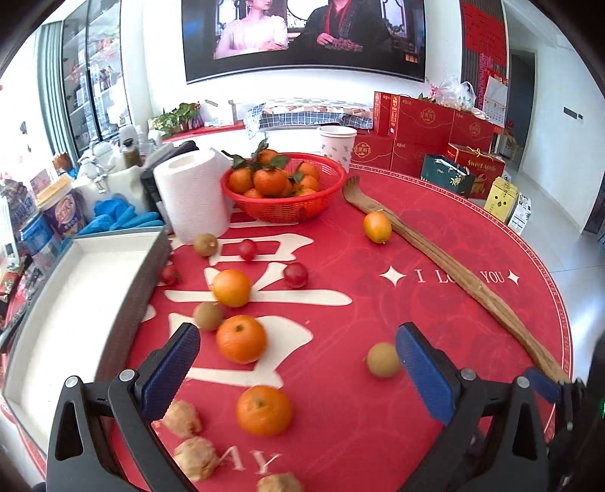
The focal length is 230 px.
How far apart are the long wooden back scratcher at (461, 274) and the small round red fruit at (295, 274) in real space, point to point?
Approximately 18.4 centimetres.
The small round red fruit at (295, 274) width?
That'd be about 2.3 centimetres.
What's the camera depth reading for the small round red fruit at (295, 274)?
I'd say 20.9 centimetres.
